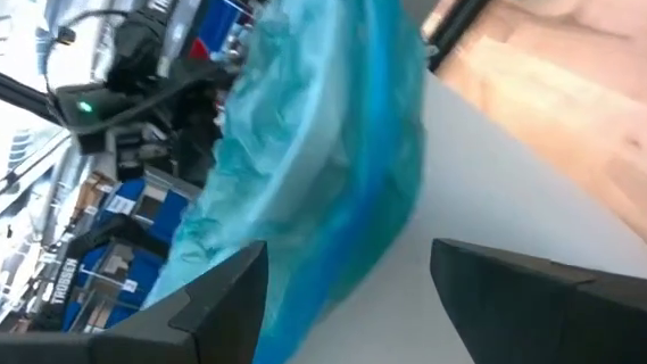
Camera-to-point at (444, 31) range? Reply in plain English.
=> From where the picture was taken, the point at (444, 31) is about 26.4 inches away.
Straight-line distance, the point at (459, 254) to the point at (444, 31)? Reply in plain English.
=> The direct distance between the point at (459, 254) and the point at (444, 31) works out to 26.5 inches.
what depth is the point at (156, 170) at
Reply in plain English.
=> The camera depth at the point at (156, 170) is 15.5 inches.
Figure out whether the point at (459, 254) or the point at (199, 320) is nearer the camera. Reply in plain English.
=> Measured from the camera, the closer of the point at (199, 320) and the point at (459, 254) is the point at (199, 320).
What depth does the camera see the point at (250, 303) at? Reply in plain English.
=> The point at (250, 303) lies at roughly 3.3 inches from the camera.
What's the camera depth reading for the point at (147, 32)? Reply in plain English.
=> The distance from the camera to the point at (147, 32) comes out to 17.2 inches.
